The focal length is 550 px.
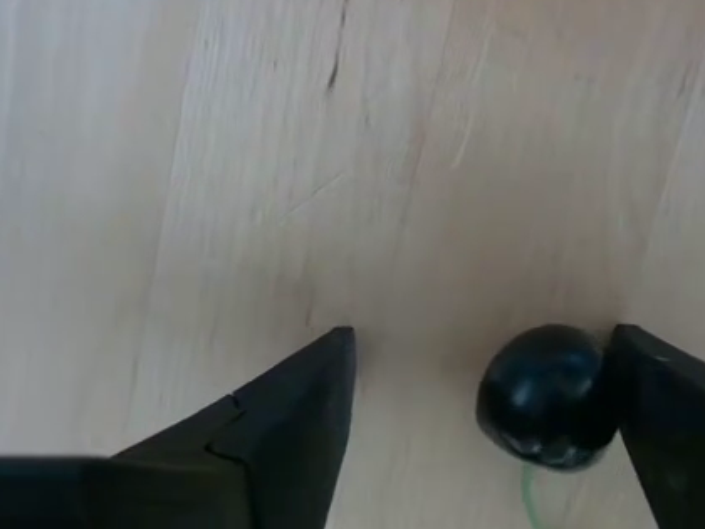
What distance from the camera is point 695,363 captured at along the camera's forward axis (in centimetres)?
7.6

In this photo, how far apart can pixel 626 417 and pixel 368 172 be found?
6.0cm

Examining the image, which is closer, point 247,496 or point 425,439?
point 247,496

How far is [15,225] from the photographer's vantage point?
0.365 feet

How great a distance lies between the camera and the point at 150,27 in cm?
10.1

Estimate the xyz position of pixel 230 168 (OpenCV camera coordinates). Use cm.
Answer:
(-2.2, -1.8, 10.3)

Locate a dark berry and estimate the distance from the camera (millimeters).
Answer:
(543, 392), 87 millimeters

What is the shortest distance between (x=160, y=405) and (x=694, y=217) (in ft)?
0.358

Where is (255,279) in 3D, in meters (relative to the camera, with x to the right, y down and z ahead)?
(-0.018, 0.003, 0.106)

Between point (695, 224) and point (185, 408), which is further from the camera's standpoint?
point (185, 408)

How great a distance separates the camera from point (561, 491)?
105 mm

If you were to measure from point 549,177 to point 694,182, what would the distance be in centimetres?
2.6

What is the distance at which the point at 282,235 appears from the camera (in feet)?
0.341

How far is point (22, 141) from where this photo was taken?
0.108 meters

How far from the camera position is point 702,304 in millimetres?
95

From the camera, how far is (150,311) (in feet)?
0.362

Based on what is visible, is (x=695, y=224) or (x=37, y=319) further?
(x=37, y=319)

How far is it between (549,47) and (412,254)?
0.044 metres
